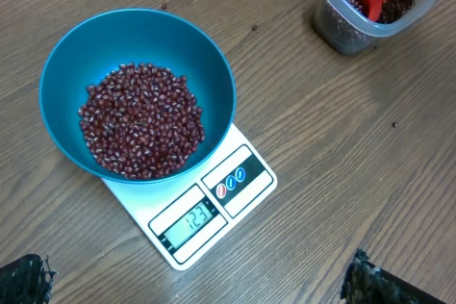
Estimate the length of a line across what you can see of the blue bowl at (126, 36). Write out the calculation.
Actual size: about 16.6 cm
Opposite edges: (39, 96), (235, 96)
Size in pixels = 235 - 39 = 196 px
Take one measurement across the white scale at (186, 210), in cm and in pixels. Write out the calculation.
Actual size: about 15.2 cm
Opposite edges: (140, 228), (248, 141)
Size in pixels = sqrt((248 - 140)^2 + (228 - 141)^2) = 139 px
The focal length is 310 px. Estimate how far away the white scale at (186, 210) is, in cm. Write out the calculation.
Distance from the camera = focal length * actual size / size in pixels = 310 * 15.2 / 139 = 33.9 cm
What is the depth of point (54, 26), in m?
0.390
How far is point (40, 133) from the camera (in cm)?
34.9
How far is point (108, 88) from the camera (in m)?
0.320
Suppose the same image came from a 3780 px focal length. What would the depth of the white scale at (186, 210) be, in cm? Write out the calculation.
Distance from the camera = focal length * actual size / size in pixels = 3780 * 15.2 / 139 = 413.4 cm
